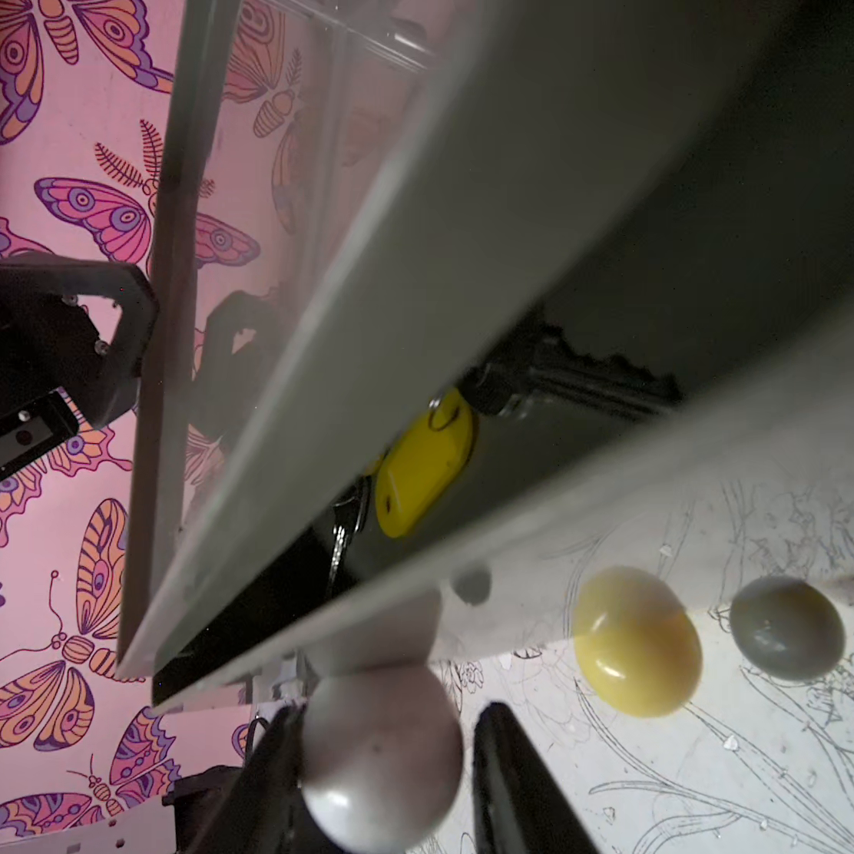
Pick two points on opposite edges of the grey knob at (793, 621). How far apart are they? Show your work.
Real size ≈ 2.8 cm
Endpoints: (753, 663), (822, 593)
Size in the image = √((822 − 753)² + (663 − 593)²) = 98 px
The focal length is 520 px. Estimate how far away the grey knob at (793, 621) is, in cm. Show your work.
Depth = focal length × real size ÷ size in the image = 520 × 2.8 ÷ 98 = 14.9 cm
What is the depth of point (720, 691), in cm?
20.9
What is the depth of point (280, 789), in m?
0.076
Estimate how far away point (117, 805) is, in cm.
70.0
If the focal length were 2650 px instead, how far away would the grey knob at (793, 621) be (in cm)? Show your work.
Depth = focal length × real size ÷ size in the image = 2650 × 2.8 ÷ 98 = 75.7 cm
